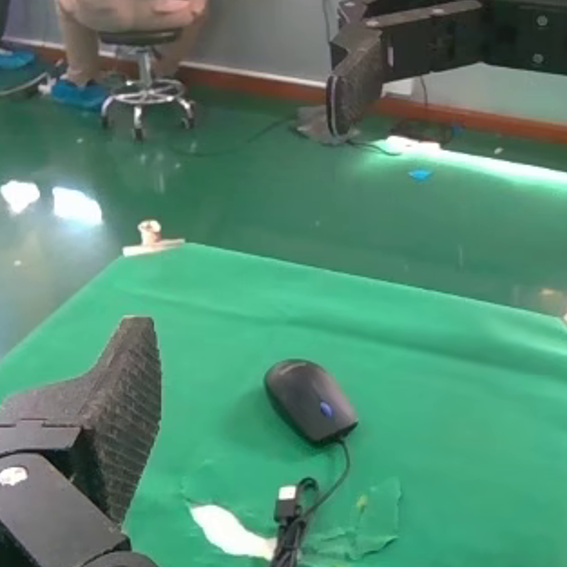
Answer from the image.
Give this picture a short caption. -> Wired mouse on a green-covered table
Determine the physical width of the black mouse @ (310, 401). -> 6.2 centimetres
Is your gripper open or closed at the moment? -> Open
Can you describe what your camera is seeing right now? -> A black corded computer mouse lies on a table covered with torn green cloth, with black gripper parts at the edges and someone sitting on a wheeled stool in the background.
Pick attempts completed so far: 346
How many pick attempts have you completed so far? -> 346 pick attempts
